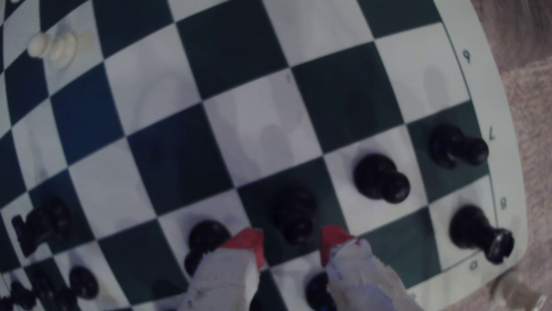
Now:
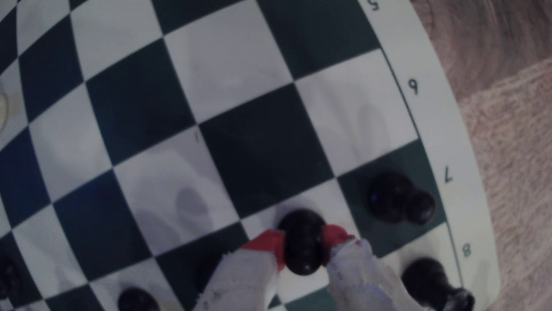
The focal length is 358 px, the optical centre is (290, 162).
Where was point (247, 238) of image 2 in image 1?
[327, 172]
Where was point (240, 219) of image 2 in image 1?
[323, 154]
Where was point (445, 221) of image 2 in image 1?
[488, 174]
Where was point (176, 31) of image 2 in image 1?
out of view
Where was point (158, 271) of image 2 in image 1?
[238, 202]
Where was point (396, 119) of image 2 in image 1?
[453, 81]
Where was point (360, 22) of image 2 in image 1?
out of view
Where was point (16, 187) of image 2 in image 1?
[80, 123]
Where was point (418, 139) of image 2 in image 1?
[470, 100]
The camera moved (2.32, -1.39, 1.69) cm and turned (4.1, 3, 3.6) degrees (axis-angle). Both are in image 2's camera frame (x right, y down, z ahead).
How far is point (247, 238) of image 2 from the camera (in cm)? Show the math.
Same point in image 1: (327, 172)
Lens distortion: small
Without the rotation = (327, 172) rotated by (-4.1, -3, -3.6) degrees = (310, 196)
Disparity in x = 310 - 247 = 63 px
Pixels from centre = 310 - 290 = 20 px
Depth = (focal length * move right - pixels from centre * move ahead) / disparity = (358 * 2.32 - 20 * 1.69) / 63 = (830.56 - 33.8) / 63 = 796.76 / 63 = 12.6 cm
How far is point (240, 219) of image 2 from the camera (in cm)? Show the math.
Same point in image 1: (323, 154)
Lens distortion: small
Without the rotation = (323, 154) rotated by (-4.1, -3, -3.6) degrees = (304, 178)
Disparity in x = 304 - 240 = 64 px
Pixels from centre = 304 - 290 = 14 px
Depth = (focal length * move right - pixels from centre * move ahead) / disparity = (358 * 2.32 - 14 * 1.69) / 64 = (830.56 - 23.66) / 64 = 806.9 / 64 = 12.6 cm
